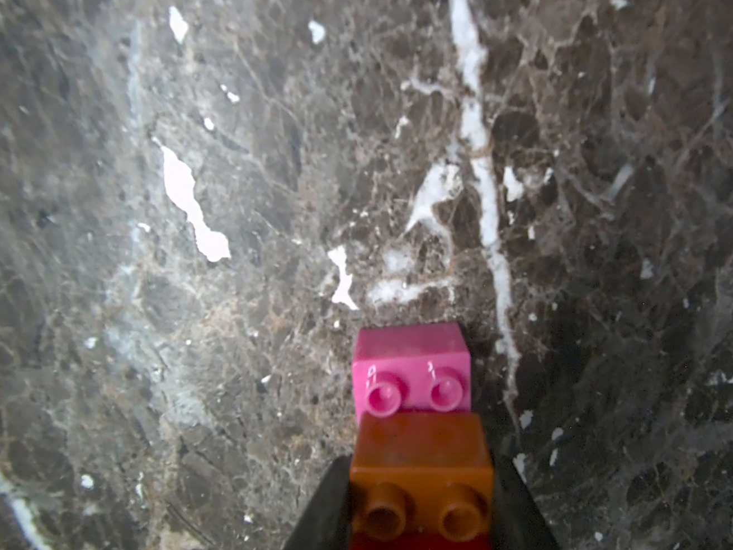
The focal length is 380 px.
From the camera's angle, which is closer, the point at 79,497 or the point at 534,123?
the point at 534,123

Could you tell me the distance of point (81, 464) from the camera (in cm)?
13.9

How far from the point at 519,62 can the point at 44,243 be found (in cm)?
13.8

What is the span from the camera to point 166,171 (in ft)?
0.357

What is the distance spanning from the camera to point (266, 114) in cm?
10.3

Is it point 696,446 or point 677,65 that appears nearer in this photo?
point 677,65

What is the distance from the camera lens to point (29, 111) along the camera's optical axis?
107 mm

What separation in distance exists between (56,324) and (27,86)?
0.061 metres

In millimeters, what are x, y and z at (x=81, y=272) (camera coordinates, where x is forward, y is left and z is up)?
(119, 80, 1)

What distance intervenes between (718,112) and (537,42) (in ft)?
0.186

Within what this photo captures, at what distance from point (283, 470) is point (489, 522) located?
77 mm

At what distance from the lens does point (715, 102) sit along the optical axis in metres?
0.092

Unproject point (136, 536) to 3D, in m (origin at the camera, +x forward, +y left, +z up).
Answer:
(0.147, 0.079, -0.086)

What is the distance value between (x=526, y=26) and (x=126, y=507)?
18.9 cm

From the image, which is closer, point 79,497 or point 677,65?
point 677,65

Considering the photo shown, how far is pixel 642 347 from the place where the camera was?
4.54 inches

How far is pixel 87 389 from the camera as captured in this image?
13.0cm

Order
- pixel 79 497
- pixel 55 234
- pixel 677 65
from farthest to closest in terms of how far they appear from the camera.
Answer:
pixel 79 497
pixel 55 234
pixel 677 65

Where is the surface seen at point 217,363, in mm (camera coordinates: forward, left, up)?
(125, 45, -26)

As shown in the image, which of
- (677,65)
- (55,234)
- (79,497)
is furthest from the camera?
(79,497)

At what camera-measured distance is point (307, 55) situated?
0.320 feet

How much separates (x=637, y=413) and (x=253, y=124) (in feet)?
0.494

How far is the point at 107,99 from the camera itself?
0.104m
